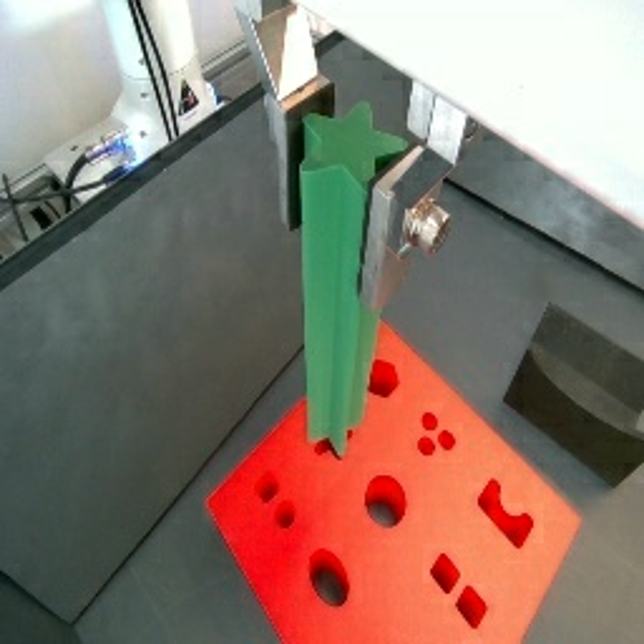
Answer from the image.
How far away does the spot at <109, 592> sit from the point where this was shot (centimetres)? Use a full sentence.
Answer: In this image, the depth of the spot at <109, 592> is roughly 36.1 cm.
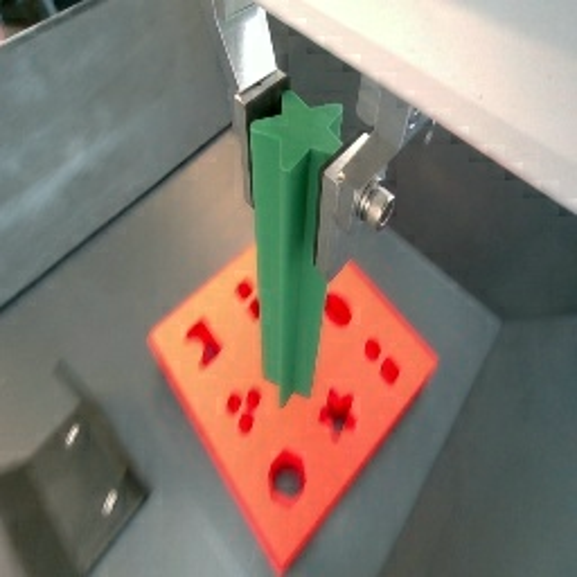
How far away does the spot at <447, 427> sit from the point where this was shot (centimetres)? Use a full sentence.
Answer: In this image, the depth of the spot at <447, 427> is roughly 40.5 cm.
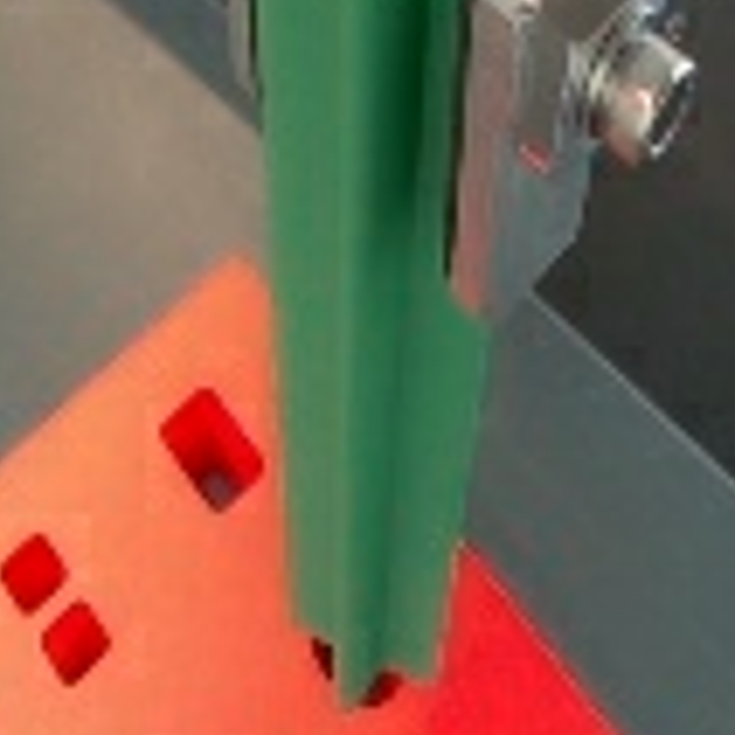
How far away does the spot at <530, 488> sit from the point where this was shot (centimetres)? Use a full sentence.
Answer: In this image, the depth of the spot at <530, 488> is roughly 45.2 cm.
